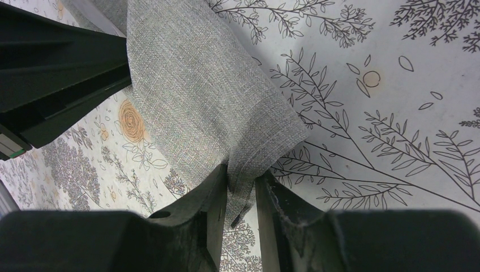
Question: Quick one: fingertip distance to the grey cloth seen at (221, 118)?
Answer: 34 mm

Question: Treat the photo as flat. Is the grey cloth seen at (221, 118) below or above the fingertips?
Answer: above

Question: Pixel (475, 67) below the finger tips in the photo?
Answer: no

